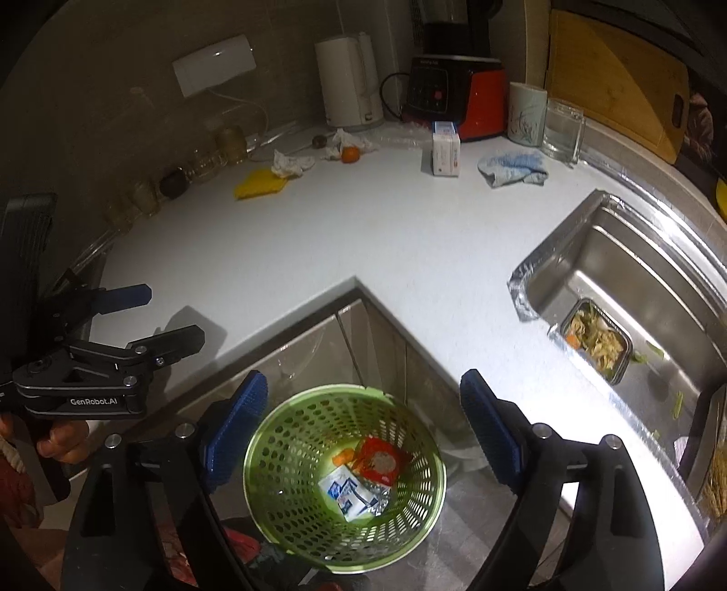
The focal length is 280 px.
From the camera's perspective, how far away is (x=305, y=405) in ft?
1.283

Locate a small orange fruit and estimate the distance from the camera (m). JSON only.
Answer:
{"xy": [350, 155], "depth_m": 0.460}

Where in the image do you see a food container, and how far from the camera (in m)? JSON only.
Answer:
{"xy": [595, 341], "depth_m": 0.400}

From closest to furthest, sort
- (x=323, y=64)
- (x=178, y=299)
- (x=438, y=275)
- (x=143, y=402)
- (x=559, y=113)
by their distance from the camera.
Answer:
(x=143, y=402) → (x=438, y=275) → (x=178, y=299) → (x=559, y=113) → (x=323, y=64)

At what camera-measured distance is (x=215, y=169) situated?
569 mm

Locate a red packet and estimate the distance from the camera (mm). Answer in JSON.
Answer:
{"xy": [380, 462], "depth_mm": 480}

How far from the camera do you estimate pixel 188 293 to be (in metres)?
0.315

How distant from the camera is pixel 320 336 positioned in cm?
33.9

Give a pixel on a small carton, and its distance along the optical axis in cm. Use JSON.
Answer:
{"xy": [445, 152], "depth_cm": 36.2}

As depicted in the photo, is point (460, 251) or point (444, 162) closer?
point (460, 251)

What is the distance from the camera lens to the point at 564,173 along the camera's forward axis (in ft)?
1.275

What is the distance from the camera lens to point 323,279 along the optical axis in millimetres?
294

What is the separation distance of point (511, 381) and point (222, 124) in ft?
2.543

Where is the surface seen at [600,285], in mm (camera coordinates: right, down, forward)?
(509, -29, 436)

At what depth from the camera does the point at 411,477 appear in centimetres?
42.9

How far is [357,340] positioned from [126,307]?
0.975 feet

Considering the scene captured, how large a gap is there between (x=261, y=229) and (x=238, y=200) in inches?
5.51

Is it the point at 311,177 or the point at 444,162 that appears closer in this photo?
the point at 444,162

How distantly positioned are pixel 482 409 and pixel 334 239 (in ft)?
0.917

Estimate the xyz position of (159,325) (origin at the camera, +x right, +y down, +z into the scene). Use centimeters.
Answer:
(-25.8, 3.4, 28.7)

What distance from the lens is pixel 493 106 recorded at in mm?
442

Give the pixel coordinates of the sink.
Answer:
(636, 291)

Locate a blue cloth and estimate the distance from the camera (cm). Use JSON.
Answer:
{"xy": [514, 168], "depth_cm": 35.9}
